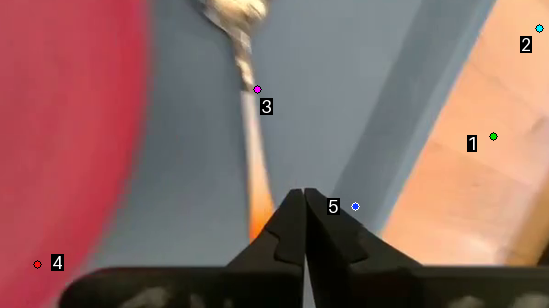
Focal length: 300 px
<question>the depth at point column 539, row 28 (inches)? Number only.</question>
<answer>6.9</answer>
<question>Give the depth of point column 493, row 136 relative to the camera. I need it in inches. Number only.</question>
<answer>7.4</answer>
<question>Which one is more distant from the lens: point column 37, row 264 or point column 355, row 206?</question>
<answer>point column 355, row 206</answer>
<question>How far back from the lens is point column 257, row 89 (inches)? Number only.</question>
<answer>5.2</answer>
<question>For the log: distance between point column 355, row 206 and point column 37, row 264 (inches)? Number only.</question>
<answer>5.8</answer>
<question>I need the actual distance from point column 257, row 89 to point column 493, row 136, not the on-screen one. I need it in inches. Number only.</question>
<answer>6.3</answer>
